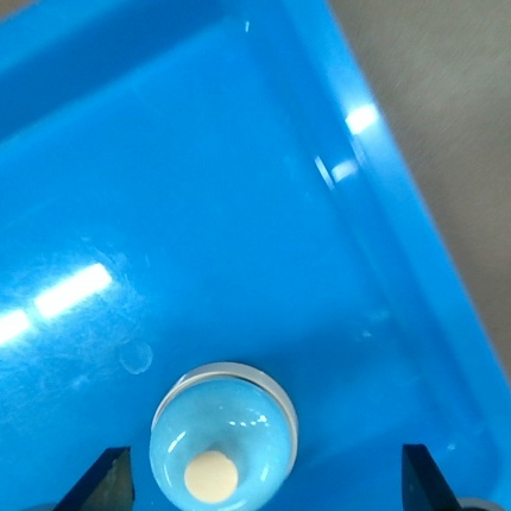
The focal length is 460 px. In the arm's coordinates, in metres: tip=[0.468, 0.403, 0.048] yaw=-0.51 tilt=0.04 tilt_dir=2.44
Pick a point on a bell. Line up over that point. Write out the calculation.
Bell: pixel (224, 443)
Spot straight below the gripper: (271, 428)
Gap right in the picture: about -0.018 m
Gap up in the picture: about -0.003 m
Picture right, in the arm's axes = (cos(yaw), sin(yaw)) = (cos(-0.51), sin(-0.51)) = (0.873, -0.488)
Picture up, in the arm's axes = (-sin(yaw), cos(yaw)) = (0.488, 0.873)
Move = gap right * picture right + gap up * picture up = -0.018 * (0.873, -0.488) + (-0.003) * (0.488, 0.873) = (-0.017, 0.006) m
New position = tip + move = (0.468, 0.403) + (-0.017, 0.006) = (0.451, 0.409) m
Distance to move = sqrt((-0.017)^2 + 0.006^2) = 0.018 m
Lined up to begin with (within 0.02 m)? 0.018 < 0.02, so yes
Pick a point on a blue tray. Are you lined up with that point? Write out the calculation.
Blue tray: pixel (21, 178)
Spot straight below the gripper: (271, 428)
Gap right in the picture: about -0.109 m
Gap up in the picture: about 0.104 m
Picture right, in the arm's axes = (cos(yaw), sin(yaw)) = (cos(-0.51), sin(-0.51)) = (0.873, -0.488)
Picture up, in the arm's axes = (-sin(yaw), cos(yaw)) = (0.488, 0.873)
Move = gap right * picture right + gap up * picture up = -0.109 * (0.873, -0.488) + 0.104 * (0.488, 0.873) = (-0.044, 0.144) m
New position = tip + move = (0.468, 0.403) + (-0.044, 0.144) = (0.424, 0.547) m
Distance to move = sqrt((-0.044)^2 + 0.144^2) = 0.151 m
Lined up (within 0.02 m)? 0.151 >= 0.02, so no
